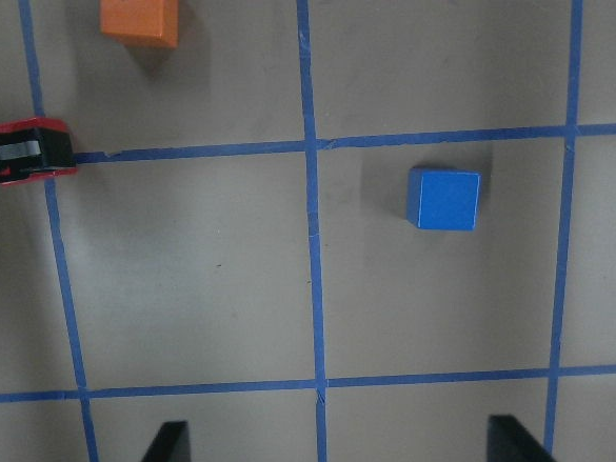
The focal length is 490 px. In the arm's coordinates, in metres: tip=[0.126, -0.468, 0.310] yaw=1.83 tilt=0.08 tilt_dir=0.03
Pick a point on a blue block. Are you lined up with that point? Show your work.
Blue block: pixel (442, 195)
Going straight down, the gripper lands at: (318, 258)
Gap right in the image ≈ 0.103 m
Gap up in the image ≈ 0.063 m
Image right, in the arm's axes = (cos(yaw), sin(yaw)) = (cos(1.83), sin(1.83)) = (-0.256, 0.967)
Image up, in the arm's axes = (-sin(yaw), cos(yaw)) = (-0.967, -0.256)
Move = gap right × image right + gap up × image up = 0.103 × (-0.256, 0.967) + 0.063 × (-0.967, -0.256) = (-0.087, 0.083) m
New position = tip + move = (0.126, -0.468) + (-0.087, 0.083) = (0.039, -0.385) m
Distance to move = √((-0.087)² + 0.083²) = 0.120 m
Lined up (within 0.02 m)? 0.120 ≥ 0.02, so no
